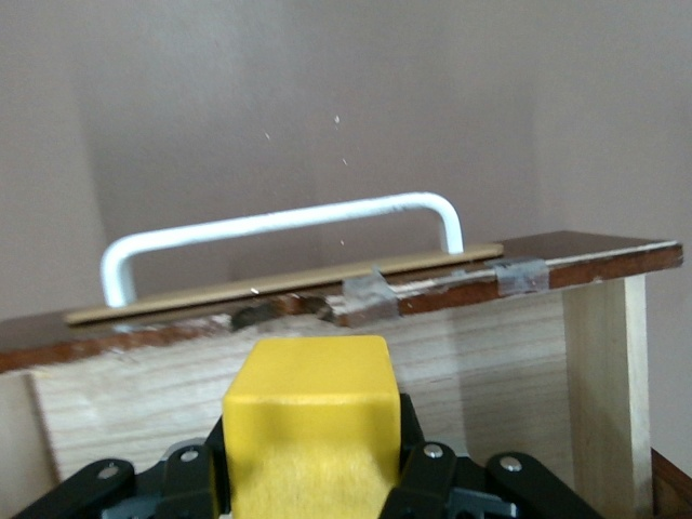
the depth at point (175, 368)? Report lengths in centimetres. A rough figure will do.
22 centimeters.

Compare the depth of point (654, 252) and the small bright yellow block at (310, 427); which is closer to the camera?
The small bright yellow block at (310, 427).

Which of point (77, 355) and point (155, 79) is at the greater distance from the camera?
Point (155, 79).

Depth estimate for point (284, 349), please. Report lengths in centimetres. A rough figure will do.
15 centimeters.

